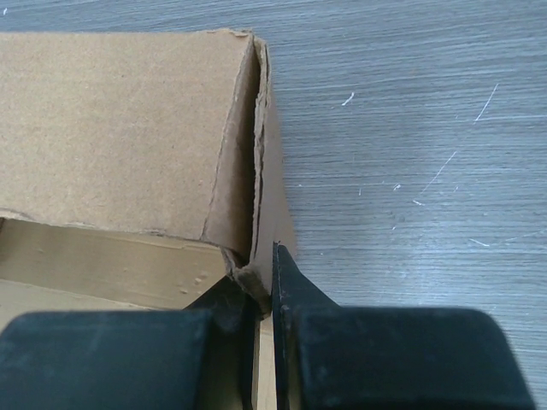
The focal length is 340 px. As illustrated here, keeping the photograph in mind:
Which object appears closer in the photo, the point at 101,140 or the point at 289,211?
the point at 101,140

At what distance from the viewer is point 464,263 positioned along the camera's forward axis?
0.227m

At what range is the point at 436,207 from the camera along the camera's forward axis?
0.231m

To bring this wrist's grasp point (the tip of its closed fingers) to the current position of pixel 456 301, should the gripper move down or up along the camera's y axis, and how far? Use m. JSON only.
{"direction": "down", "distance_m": 0.045}

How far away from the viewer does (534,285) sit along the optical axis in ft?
0.718

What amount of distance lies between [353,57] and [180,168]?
21.9 cm

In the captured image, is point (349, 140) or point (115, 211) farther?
point (349, 140)

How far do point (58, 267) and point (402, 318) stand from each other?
0.870ft

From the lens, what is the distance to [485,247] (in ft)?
0.737

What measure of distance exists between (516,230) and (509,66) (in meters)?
0.111

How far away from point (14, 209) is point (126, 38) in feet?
0.151

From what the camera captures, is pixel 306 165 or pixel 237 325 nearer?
pixel 237 325

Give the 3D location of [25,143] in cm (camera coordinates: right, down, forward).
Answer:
(-5.3, -1.4, 7.2)

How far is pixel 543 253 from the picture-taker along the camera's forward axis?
21.8 centimetres

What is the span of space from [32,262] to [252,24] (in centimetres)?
24.4

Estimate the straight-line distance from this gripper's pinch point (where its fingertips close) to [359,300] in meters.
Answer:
0.121

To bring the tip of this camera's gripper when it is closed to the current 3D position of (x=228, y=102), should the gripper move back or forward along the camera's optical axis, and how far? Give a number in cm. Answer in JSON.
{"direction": "back", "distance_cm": 7.7}

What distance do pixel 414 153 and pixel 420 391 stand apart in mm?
230

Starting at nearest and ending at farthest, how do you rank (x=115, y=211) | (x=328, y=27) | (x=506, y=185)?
(x=115, y=211)
(x=506, y=185)
(x=328, y=27)

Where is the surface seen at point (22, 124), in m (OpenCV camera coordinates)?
(-0.055, -0.019, 0.074)

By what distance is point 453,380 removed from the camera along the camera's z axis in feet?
0.098

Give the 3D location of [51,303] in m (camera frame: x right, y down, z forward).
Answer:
(-0.164, 0.072, 0.251)

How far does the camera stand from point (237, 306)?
81 mm

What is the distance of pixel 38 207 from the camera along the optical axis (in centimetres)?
6.5

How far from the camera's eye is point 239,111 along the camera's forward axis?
7.4 centimetres

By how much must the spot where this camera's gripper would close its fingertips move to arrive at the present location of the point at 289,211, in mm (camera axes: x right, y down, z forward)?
(17, -16, 99)

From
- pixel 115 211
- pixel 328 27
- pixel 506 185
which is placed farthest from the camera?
pixel 328 27
